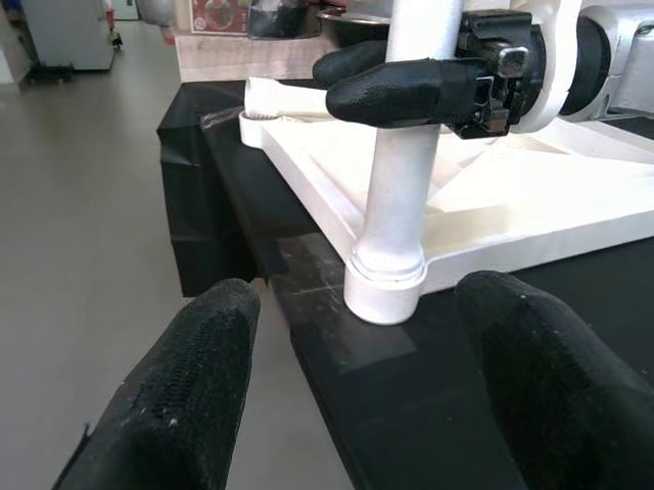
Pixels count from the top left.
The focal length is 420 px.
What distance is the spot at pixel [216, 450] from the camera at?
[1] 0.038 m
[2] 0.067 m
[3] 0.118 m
2
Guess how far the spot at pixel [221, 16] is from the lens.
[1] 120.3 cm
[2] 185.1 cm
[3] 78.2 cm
1
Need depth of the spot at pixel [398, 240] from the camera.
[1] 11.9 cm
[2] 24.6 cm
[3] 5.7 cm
2
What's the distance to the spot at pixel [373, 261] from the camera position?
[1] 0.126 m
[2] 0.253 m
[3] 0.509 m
2
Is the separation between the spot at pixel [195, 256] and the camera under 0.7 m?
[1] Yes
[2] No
2
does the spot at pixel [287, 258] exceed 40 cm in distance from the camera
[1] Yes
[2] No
2
